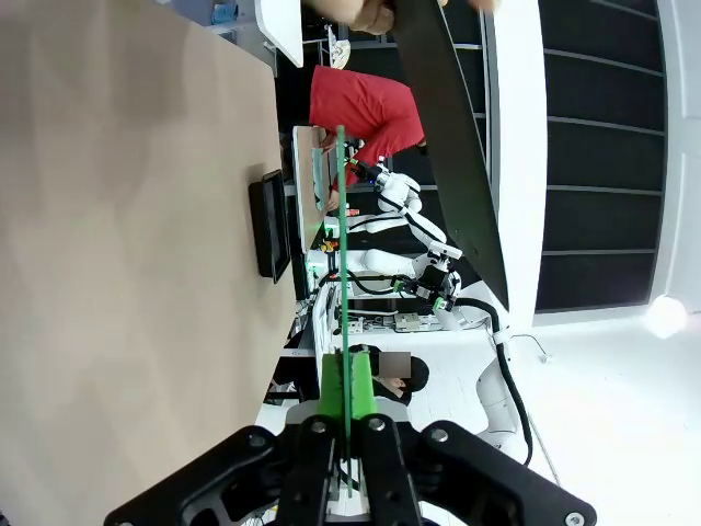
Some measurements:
The camera sees the surface at x=144, y=45 at a depth of 0.29 m.
The camera's distance to the surface at x=520, y=352 comes out to 4.50 m.
The distance between the lens and the surface at x=689, y=270 is 4.03 m.
Measured from the camera, the surface at x=631, y=182 is 4.45 m away.
